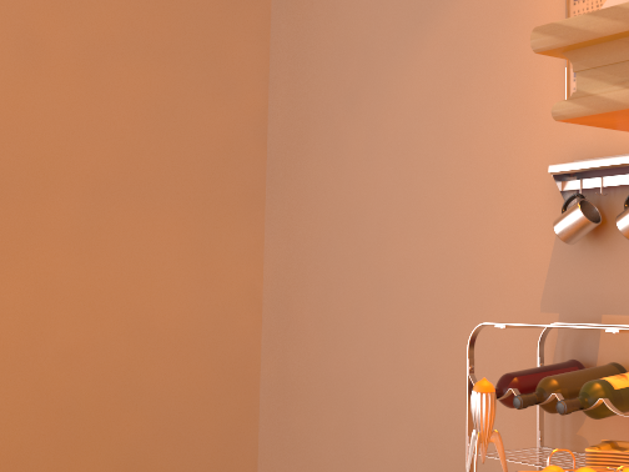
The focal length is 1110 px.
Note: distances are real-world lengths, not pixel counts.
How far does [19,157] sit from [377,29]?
1057 millimetres

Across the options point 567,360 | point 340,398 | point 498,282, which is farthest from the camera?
point 340,398

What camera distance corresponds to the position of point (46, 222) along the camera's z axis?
10.4 feet

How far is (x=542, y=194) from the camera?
97.2 inches

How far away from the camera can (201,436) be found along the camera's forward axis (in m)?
3.41

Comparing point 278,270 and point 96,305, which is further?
point 278,270

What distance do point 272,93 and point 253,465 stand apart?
117 centimetres

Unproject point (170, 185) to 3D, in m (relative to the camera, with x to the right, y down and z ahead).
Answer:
(-0.43, -0.15, 3.39)

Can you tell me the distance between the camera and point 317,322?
3.25 metres

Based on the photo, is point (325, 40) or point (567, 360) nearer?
point (567, 360)

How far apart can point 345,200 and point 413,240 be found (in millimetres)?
353

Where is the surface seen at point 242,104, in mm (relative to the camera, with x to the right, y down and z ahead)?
(-226, -418, 3525)

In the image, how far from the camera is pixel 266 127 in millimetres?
3566

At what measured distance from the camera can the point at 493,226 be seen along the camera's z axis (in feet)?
8.56

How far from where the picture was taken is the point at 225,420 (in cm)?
346

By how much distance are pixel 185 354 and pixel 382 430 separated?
0.73 m

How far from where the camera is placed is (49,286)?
3184mm

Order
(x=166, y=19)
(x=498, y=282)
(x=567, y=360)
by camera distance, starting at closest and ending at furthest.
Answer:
(x=567, y=360), (x=498, y=282), (x=166, y=19)

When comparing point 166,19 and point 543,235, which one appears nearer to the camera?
point 543,235

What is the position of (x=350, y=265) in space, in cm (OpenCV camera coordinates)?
(10, 8, 312)

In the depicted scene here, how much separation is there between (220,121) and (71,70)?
19.1 inches

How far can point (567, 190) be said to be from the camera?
2.36 m

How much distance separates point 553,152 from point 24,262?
60.2 inches
